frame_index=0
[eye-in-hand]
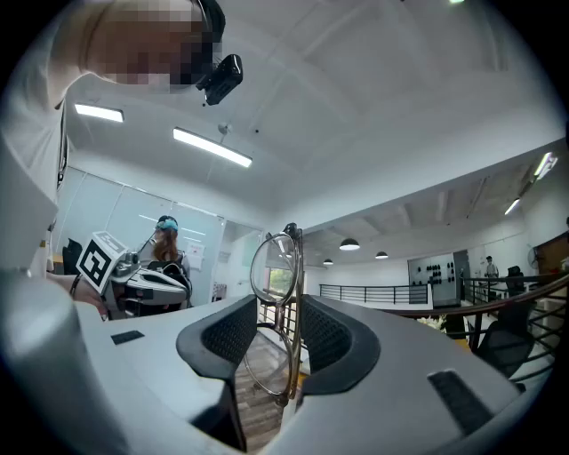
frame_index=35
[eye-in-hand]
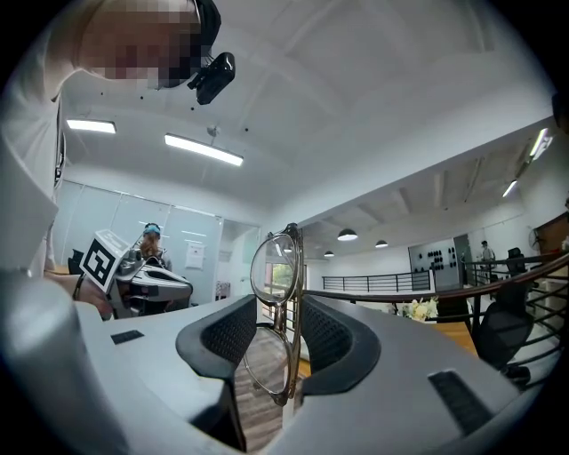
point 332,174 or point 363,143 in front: point 363,143
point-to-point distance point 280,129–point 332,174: 4.7ft
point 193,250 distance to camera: 7.9ft
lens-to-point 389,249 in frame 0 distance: 19.4ft
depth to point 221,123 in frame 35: 7.0ft
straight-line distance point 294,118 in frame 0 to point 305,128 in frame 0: 0.9ft
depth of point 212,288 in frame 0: 7.8ft
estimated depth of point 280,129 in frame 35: 7.7ft
